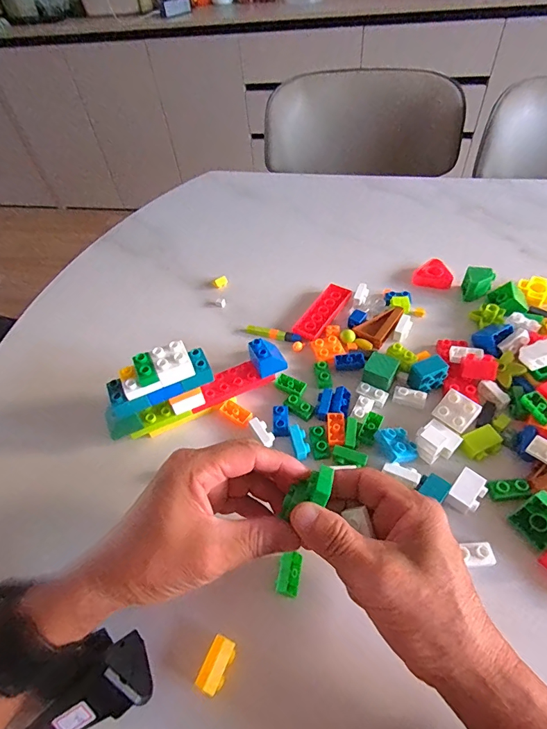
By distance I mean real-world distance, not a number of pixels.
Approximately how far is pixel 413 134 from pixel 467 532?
39.67 inches

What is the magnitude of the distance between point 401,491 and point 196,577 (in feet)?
0.448

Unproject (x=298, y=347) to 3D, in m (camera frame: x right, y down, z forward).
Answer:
(0.030, -0.020, 0.464)

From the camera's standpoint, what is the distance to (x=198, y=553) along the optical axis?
233mm

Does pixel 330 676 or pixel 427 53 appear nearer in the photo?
pixel 330 676

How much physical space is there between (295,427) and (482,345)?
23.3 cm

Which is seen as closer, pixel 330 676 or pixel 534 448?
pixel 330 676

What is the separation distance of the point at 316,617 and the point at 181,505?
0.154 metres

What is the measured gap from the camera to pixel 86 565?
0.236 meters

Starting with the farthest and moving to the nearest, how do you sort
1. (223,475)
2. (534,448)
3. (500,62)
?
1. (500,62)
2. (534,448)
3. (223,475)

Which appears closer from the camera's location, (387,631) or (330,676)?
(387,631)

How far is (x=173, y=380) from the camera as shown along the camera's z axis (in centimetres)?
36.1

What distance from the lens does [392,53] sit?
5.448 ft

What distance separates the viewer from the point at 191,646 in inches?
11.37

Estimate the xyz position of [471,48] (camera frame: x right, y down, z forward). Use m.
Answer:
(0.781, -1.246, 1.554)

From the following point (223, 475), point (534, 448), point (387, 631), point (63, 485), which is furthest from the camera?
point (63, 485)

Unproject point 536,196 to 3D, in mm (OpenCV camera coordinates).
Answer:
(424, -271, 635)

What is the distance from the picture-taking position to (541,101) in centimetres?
84.5

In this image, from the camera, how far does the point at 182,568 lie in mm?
230

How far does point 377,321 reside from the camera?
0.474 meters

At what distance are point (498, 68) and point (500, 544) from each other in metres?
1.938

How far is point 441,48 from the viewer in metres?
1.593

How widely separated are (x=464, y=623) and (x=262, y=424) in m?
0.232
